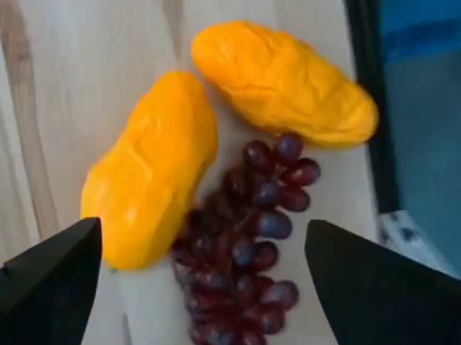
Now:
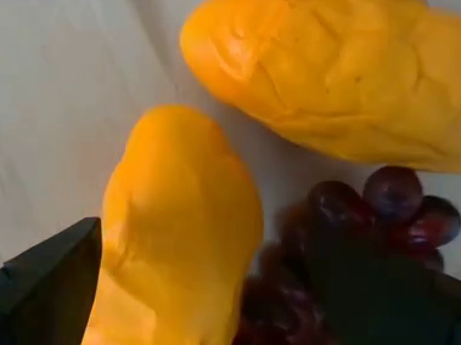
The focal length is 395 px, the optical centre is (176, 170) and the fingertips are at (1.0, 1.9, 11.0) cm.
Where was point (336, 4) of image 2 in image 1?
[275, 39]
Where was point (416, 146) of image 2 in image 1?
[301, 115]
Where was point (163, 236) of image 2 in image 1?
[167, 130]
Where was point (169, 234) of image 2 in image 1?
[171, 130]
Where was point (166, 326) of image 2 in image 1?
[156, 179]
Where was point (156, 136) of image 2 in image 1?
[172, 83]
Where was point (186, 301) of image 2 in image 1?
[174, 163]
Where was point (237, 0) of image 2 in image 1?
[229, 27]
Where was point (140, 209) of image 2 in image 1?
[158, 115]
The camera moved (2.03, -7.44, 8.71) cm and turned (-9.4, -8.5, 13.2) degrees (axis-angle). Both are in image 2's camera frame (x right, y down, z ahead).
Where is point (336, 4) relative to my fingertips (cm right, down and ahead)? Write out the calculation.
Match in image 1: (275, 39)
Lens distortion: small
Corrected for the turn = (275, 39) rotated by (9.4, 8.5, -13.2) degrees = (305, -75)
Shift in y = -75 - 4 = -79 px
Pixels from centre = -75 - 170 = -245 px
Depth = (focal length * move down - pixels from centre * move ahead) / shift = (395 * (-7.44) - (-245) * 8.71) / (-79) = (-2938.8 - (-2133.95)) / (-79) = -804.85 / (-79) = 10.2 cm
Right of the camera = (x - centre x) * depth / focal length = (336 - 176) * 10.2 / 395 = 4.1 cm
Down from the camera = (y - centre y) * depth / focal length = (4 - 170) * 10.2 / 395 = -4.3 cm
From the fingertips = (right, down, depth) - fingertips = (4.1, -4.3, 10.2) - (1.0, 1.9, 11.0) = (3.1, -6.2, -0.8) cm
Is that point where the fingertips would close? no
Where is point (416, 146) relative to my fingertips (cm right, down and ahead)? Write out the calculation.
Match in image 1: (301, 115)
Lens distortion: small
Corrected for the turn = (301, 115) rotated by (9.4, 8.5, -13.2) degrees = (350, 4)
Shift in y = 4 - 146 = -142 px
Pixels from centre = 4 - 170 = -166 px
Depth = (focal length * move down - pixels from centre * move ahead) / shift = (395 * (-7.44) - (-166) * 8.71) / (-142) = (-2938.8 - (-1445.86)) / (-142) = -1492.94 / (-142) = 10.5 cm
Right of the camera = (x - centre x) * depth / focal length = (416 - 176) * 10.5 / 395 = 6.4 cm
Down from the camera = (y - centre y) * depth / focal length = (146 - 170) * 10.5 / 395 = -0.6 cm
From the fingertips = (right, down, depth) - fingertips = (6.4, -0.6, 10.5) - (1.0, 1.9, 11.0) = (5.4, -2.5, -0.5) cm
Is that point where the fingertips would close? no
